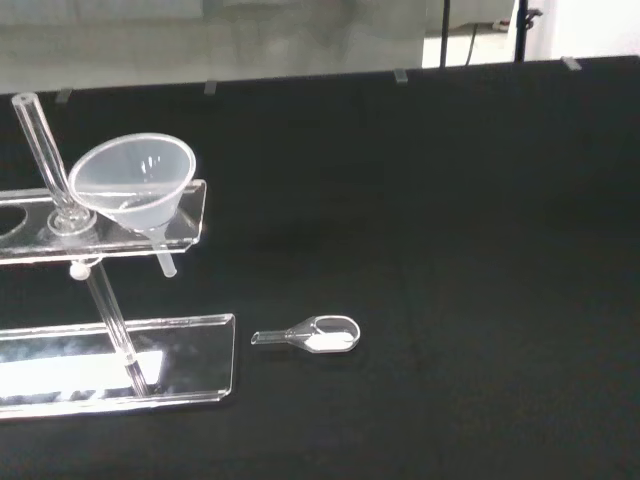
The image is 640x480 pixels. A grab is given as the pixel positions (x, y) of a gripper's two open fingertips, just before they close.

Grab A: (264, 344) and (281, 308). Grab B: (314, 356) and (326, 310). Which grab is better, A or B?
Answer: B

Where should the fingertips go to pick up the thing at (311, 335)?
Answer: [[324, 313], [327, 353]]

